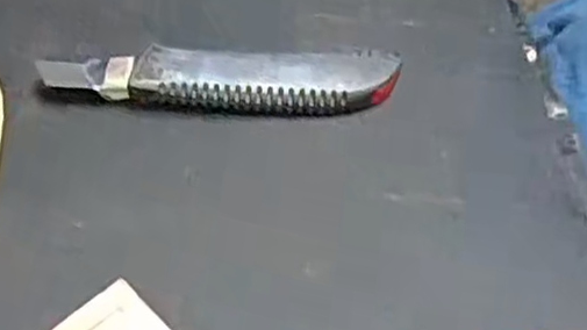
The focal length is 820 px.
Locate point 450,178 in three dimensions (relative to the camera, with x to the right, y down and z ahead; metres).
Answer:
(0.069, 0.006, 0.368)

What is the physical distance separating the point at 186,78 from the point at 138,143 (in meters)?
0.038

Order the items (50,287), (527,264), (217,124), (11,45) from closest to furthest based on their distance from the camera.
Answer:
(50,287) < (527,264) < (217,124) < (11,45)

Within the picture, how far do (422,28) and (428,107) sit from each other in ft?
0.217

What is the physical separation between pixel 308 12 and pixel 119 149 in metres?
0.140

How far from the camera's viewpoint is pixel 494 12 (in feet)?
1.518

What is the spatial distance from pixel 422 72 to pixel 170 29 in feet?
0.447

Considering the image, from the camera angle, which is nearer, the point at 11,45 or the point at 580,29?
the point at 11,45

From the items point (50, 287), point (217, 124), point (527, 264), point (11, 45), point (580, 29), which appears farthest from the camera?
point (580, 29)

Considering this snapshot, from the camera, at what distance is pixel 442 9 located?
0.458m

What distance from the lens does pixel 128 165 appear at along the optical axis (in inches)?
14.42

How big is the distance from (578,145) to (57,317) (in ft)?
0.876

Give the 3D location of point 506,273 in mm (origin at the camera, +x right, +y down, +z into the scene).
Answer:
(88, 45, 344)

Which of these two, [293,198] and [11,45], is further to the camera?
[11,45]

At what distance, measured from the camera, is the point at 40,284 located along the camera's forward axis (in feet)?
1.039

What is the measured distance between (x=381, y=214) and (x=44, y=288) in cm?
14.3

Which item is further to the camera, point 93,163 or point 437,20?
point 437,20

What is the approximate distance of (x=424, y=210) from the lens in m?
0.356

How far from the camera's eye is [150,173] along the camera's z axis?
0.364 meters

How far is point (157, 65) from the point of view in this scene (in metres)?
0.385

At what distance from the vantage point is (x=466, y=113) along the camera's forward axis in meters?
0.402

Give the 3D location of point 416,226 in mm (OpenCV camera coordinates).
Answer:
(52, 26, 353)

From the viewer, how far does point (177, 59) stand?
38.7cm
